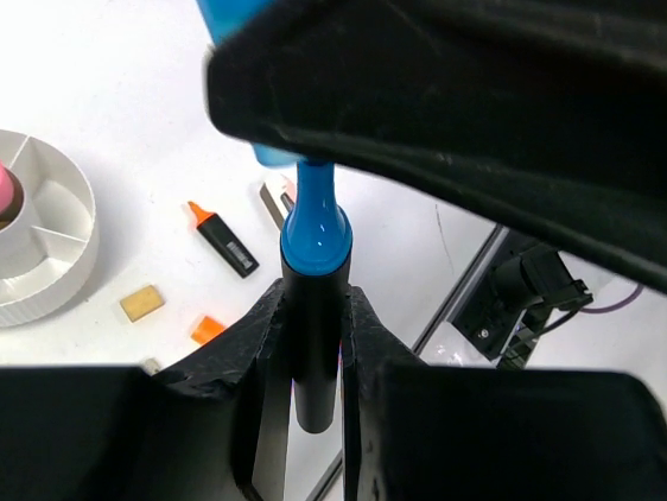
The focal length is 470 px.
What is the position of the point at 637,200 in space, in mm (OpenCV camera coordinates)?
(42, -7, 63)

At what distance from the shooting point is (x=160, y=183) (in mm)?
501

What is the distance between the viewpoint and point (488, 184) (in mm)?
67

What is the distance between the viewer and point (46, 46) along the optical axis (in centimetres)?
50.7

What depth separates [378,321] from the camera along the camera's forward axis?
11.0 centimetres

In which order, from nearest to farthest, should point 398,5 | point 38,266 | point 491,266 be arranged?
point 398,5 → point 38,266 → point 491,266

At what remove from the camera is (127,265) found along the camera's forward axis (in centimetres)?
45.9

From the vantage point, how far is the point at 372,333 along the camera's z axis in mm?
100

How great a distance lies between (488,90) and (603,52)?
0.014 metres

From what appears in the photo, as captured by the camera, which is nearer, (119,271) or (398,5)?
(398,5)

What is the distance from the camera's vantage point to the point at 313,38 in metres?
0.063

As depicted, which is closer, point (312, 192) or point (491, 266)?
point (312, 192)

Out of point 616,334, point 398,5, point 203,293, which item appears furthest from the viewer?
point 616,334

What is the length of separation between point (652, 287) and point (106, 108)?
0.557 metres

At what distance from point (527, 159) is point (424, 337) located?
1.673 ft

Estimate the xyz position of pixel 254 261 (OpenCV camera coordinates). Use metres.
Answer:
(-0.084, 0.012, 0.500)

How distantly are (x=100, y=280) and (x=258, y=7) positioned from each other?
0.436m

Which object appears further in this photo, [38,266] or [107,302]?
[107,302]

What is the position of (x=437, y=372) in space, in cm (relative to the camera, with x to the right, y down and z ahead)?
(0.8, 0.9, 3.5)

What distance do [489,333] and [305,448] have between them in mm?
267

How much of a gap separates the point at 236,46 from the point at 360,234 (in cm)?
51.0

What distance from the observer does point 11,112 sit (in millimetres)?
468

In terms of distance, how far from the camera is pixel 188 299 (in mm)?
470
